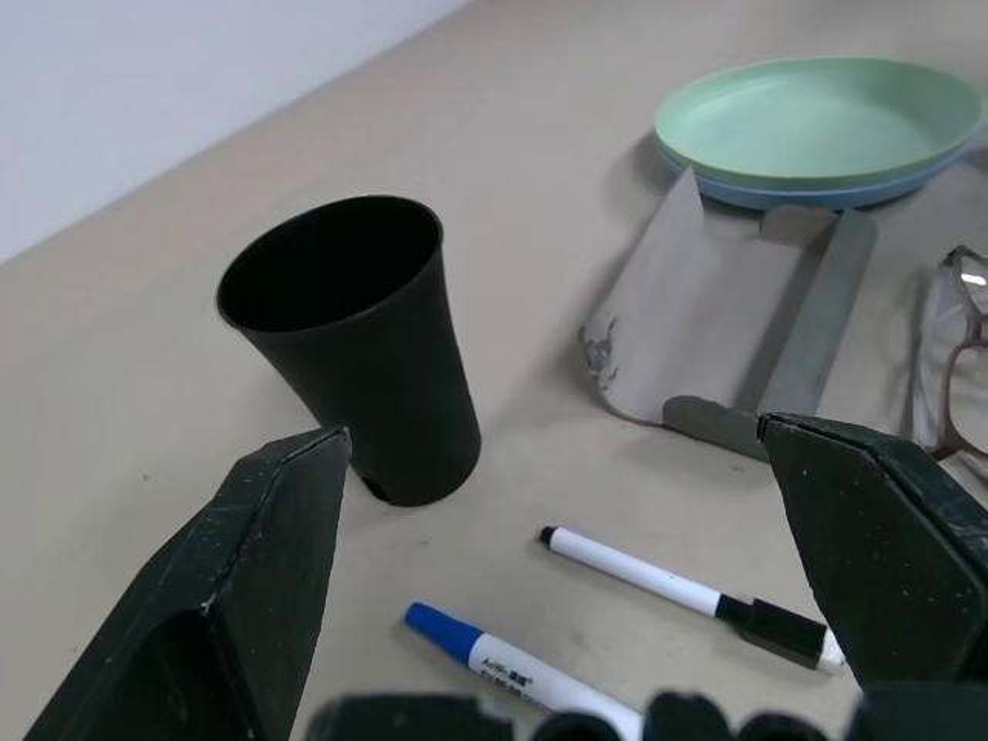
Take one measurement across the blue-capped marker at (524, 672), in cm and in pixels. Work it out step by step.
Physical size: about 1.2 cm
Edge pixels: (513, 694), (533, 657)
Size in the image = sqrt((533 - 513)^2 + (694 - 657)^2) = 42 px
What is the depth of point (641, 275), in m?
0.28
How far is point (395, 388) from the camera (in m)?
0.21
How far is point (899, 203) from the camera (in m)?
0.33
